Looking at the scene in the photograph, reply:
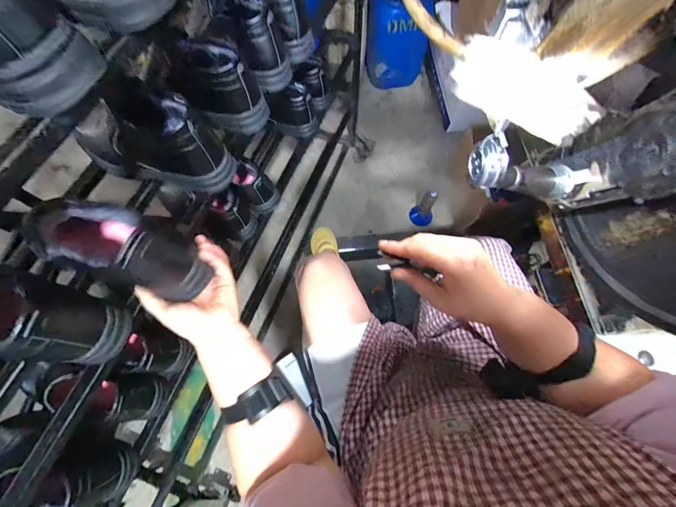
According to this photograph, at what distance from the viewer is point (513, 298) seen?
28.5 cm

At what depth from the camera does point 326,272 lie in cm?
60.3

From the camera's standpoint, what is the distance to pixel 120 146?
42.7 centimetres

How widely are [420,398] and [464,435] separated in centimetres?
12.3

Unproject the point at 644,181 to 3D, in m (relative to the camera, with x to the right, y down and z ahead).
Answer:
(0.355, -0.084, 0.337)

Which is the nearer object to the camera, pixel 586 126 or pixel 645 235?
pixel 586 126

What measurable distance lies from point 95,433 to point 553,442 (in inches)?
25.49

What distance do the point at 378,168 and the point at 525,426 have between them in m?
1.251

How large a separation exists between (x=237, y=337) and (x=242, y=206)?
1.282 feet

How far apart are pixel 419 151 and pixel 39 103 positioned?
147.6cm

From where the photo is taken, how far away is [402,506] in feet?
0.738

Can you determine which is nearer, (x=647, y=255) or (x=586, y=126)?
(x=586, y=126)

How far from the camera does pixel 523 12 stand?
0.691ft

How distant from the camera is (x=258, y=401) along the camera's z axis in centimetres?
34.3

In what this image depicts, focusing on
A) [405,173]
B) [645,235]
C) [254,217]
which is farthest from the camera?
[405,173]

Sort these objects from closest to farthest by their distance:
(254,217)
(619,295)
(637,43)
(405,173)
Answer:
(637,43) → (619,295) → (254,217) → (405,173)

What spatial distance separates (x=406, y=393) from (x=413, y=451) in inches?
5.42

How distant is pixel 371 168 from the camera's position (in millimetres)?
1402

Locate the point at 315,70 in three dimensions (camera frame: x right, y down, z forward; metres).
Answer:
(-0.058, -0.468, 0.747)

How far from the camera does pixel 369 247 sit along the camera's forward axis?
1.116m

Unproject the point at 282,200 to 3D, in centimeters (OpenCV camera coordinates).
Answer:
(-26.2, -25.2, 138.1)

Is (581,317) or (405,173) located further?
(405,173)

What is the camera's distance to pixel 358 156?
4.560ft
